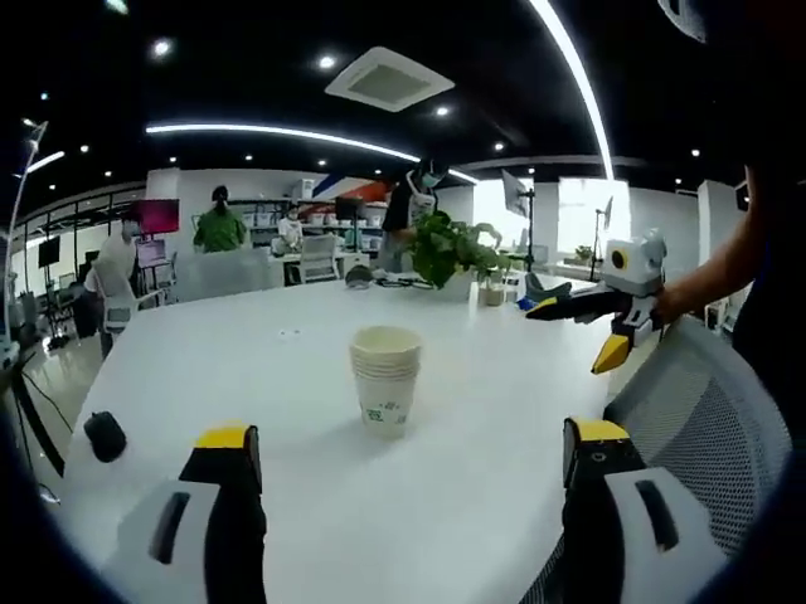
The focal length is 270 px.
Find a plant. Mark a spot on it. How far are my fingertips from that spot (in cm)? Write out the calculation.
Where the fingertips would meet: at (403, 403), depth ≈ 12.4 cm
Plant: at (446, 246), depth ≈ 83.3 cm
Forward = object depth - fingertip depth = 83.3 - 12.4 = 70.9 cm
Right of the fingertips ≈ 12.2 cm
Down from the fingertips ≈ -22.8 cm
Straight-line distance = √(forward² + right² + down²) = √(70.9² + 12.2² + (-22.8)²) = 75.5 cm
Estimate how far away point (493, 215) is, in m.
5.76
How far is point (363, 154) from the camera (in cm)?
513.9
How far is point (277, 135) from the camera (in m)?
3.60
